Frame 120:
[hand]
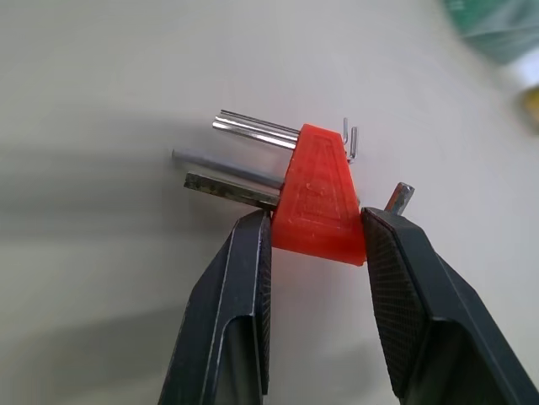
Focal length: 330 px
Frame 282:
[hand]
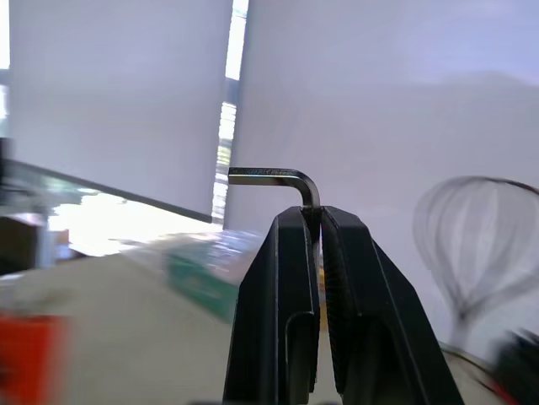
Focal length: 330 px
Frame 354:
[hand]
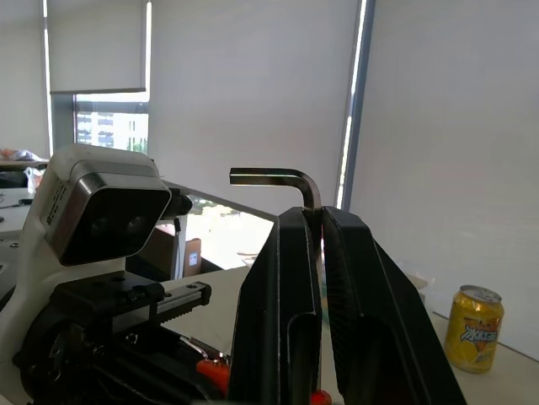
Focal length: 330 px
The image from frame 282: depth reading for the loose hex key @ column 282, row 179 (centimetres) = 9.9
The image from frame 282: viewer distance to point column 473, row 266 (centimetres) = 54.2
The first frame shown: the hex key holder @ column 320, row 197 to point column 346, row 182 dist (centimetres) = 1.2
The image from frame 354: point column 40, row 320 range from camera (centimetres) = 13.0
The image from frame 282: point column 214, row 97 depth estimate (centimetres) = 82.6
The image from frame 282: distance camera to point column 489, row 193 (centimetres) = 52.3
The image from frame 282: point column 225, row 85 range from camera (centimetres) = 80.8
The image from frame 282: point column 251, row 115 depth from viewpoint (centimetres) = 79.3
